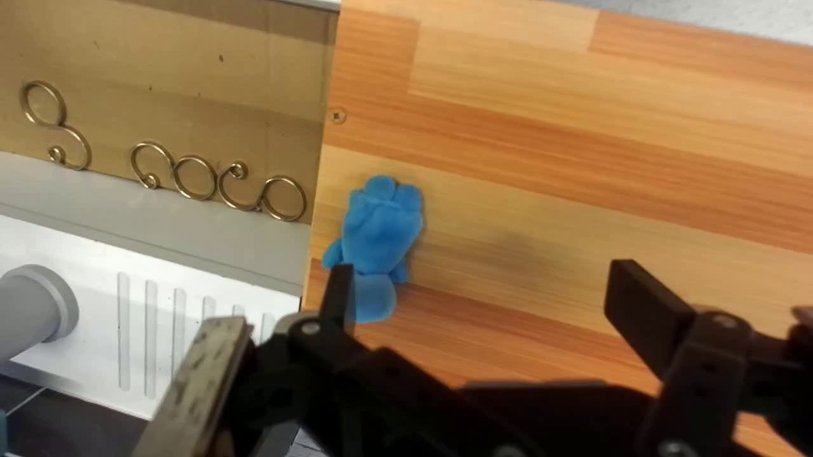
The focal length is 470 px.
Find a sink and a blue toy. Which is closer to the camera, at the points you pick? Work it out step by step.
Sink: pixel (89, 313), depth ≈ 29.5 cm
Blue toy: pixel (381, 235), depth ≈ 21.9 cm
Compare the depths: 21.9 < 29.5
Closer to the camera: blue toy
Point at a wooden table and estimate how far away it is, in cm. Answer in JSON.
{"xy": [603, 171], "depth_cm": 21.0}
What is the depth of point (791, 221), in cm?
20.2
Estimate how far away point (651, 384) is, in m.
0.237
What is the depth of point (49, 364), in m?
0.311
